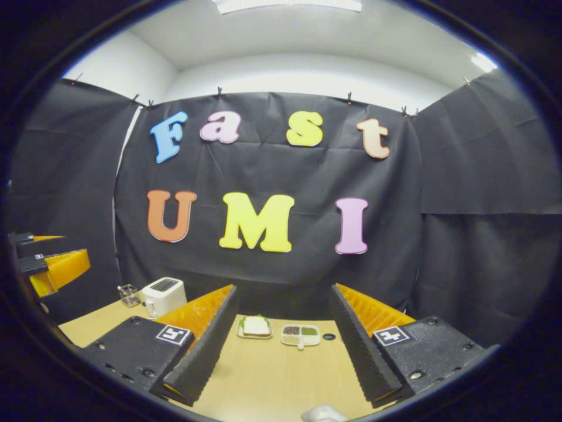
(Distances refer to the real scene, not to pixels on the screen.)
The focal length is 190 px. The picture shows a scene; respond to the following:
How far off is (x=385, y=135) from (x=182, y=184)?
1.206 m

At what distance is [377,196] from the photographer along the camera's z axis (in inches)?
34.62

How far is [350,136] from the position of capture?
3.062ft

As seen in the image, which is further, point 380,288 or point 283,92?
point 283,92

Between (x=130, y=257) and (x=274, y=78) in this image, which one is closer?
(x=130, y=257)

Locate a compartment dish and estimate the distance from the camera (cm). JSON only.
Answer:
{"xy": [300, 334], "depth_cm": 61.0}

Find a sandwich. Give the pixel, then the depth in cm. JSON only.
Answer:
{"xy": [255, 326], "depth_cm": 63.3}

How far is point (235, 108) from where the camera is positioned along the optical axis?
99.5cm

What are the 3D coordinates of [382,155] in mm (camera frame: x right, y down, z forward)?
(568, -360, 907)

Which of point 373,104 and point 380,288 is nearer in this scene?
point 380,288

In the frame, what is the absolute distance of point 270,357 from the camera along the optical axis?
0.474 meters

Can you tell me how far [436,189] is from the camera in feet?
2.418

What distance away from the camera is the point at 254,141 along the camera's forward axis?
969 millimetres

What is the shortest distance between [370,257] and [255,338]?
2.306 ft

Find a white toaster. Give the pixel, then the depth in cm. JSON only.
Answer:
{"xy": [163, 295], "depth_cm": 57.8}

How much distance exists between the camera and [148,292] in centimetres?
56.0

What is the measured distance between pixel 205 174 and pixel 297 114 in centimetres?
65.2

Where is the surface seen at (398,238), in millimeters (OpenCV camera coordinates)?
(623, 164, 852)

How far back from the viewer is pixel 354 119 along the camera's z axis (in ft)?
3.098

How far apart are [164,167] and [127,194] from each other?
27.3 cm
